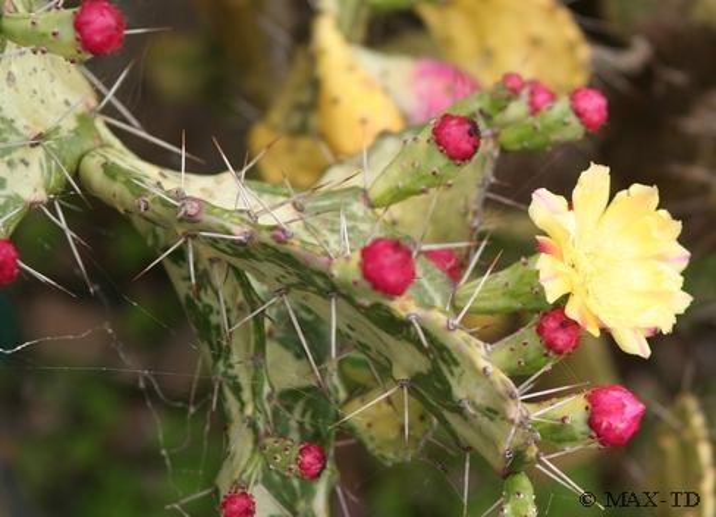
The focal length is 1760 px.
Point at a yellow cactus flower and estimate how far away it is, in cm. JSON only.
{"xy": [612, 259], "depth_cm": 52.9}
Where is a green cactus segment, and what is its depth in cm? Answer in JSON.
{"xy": [358, 307], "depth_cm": 51.4}
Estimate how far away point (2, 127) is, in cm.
54.4
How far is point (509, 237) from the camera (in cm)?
74.6
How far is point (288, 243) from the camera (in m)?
0.517
